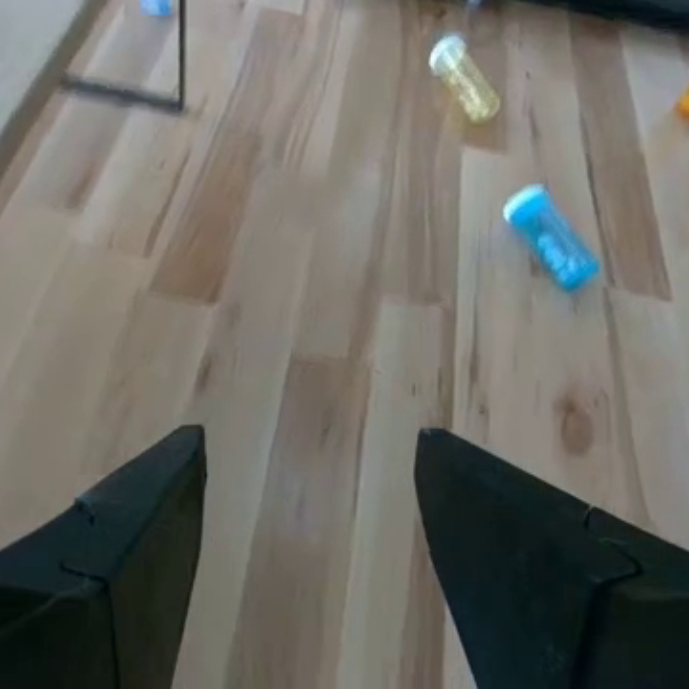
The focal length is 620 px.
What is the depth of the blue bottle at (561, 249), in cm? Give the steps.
Physical span ~ 6.7 cm
Endpoints: (516, 193), (587, 281)
Span in pixels = sqrt((587 - 516)**2 + (281 - 193)**2) = 113 px
Distance = focal length * physical span / span in pixels = 620 * 6.7 / 113 = 36.8 cm
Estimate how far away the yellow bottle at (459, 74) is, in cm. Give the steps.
Physical span ~ 6.8 cm
Endpoints: (440, 41), (487, 120)
Span in pixels = sqrt((487 - 440)**2 + (120 - 41)**2) = 92 px
Distance = focal length * physical span / span in pixels = 620 * 6.8 / 92 = 45.8 cm
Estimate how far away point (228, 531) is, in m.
0.279
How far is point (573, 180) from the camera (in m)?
0.419
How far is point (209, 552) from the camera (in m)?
0.273
